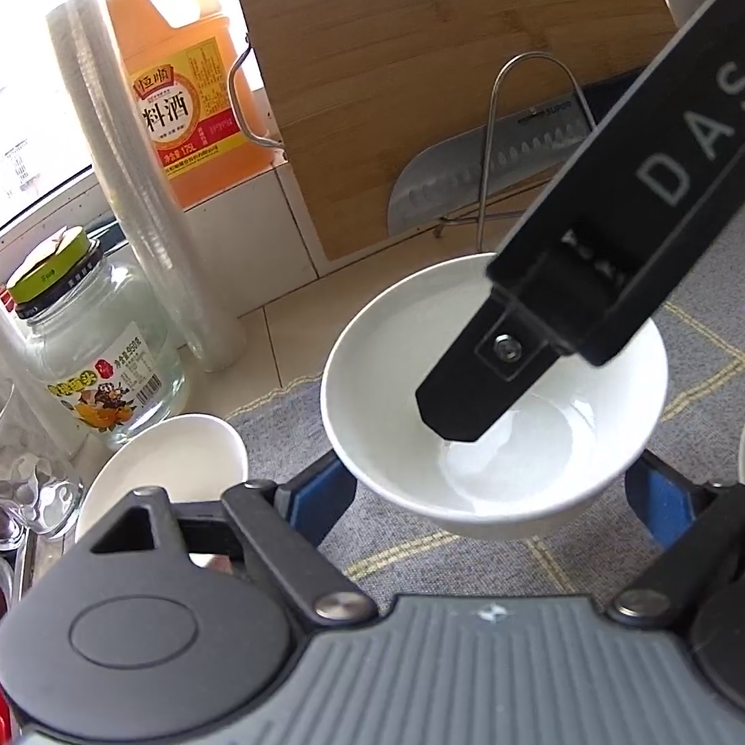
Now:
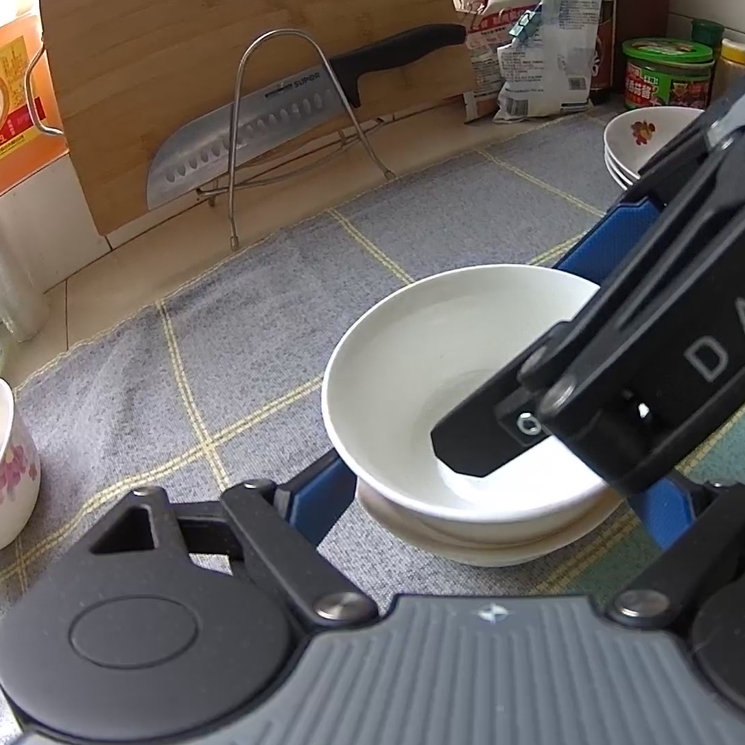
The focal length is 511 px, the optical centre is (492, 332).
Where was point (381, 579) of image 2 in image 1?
hidden
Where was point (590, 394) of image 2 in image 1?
on the gripper
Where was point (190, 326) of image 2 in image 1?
hidden
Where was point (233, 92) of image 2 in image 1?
[486, 114]
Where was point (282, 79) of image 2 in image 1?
[531, 105]
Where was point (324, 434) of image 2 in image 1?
hidden
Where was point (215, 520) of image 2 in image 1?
on the gripper
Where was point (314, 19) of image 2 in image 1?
[554, 44]
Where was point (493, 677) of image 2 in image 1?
on the gripper
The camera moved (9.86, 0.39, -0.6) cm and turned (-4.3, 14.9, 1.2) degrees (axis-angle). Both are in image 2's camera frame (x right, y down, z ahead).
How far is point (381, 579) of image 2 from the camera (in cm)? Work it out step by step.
In image 1: hidden, so can't triangulate
Estimated depth: about 18.6 cm
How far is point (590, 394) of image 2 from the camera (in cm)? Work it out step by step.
In image 1: it moves with the camera, so can't triangulate
Estimated depth: about 6.8 cm
